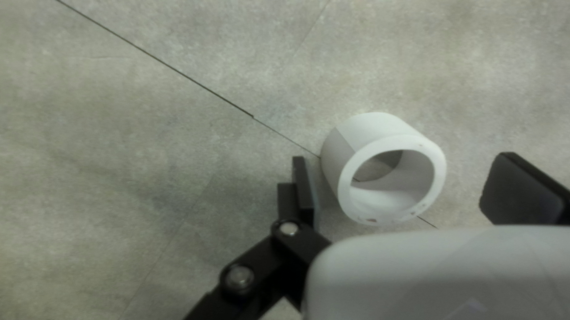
> How far back from the lens is the spot at pixel <96, 260>, in mm?
approx. 230 millimeters
> How far back from the lens is the spot at pixel <393, 121>, in mm?
approx. 195 millimeters
> How far back from the lens is the spot at pixel <44, 120>, in mm?
approx. 183 millimeters
> How far back from the lens is the spot at pixel <228, 293>, in mm?
approx. 91 millimeters
> How far back from the lens is the spot at pixel <48, 59>, in mm?
approx. 169 millimeters
> How far back from the lens is the spot at pixel <105, 142>, in mm?
approx. 193 millimeters
> How far does the spot at pixel <433, 212> lie from the point of view of this shot, in mm?
approx. 252 millimeters
